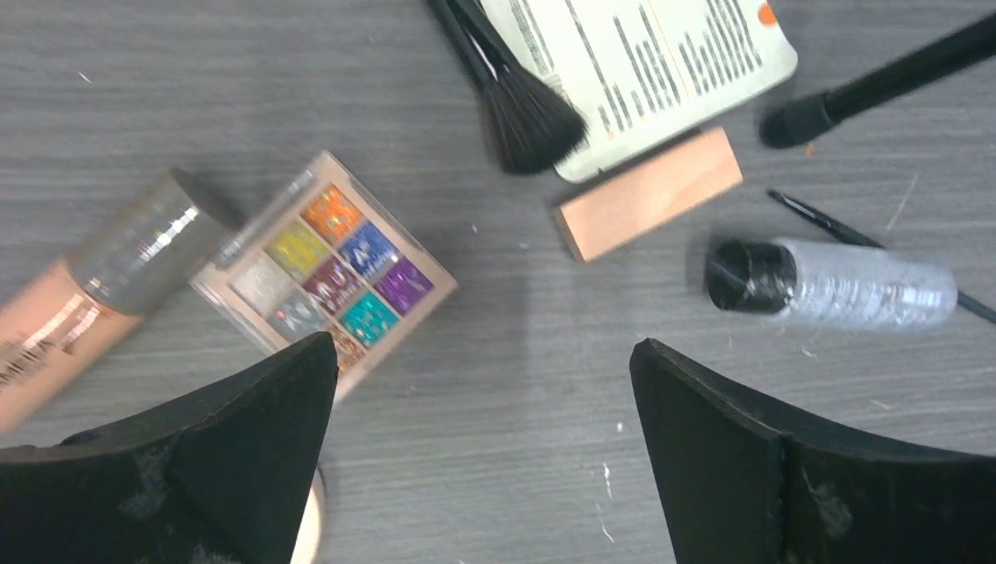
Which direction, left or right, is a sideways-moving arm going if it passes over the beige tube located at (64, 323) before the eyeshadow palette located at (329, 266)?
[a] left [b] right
b
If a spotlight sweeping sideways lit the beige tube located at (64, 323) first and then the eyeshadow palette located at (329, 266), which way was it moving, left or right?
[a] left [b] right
b
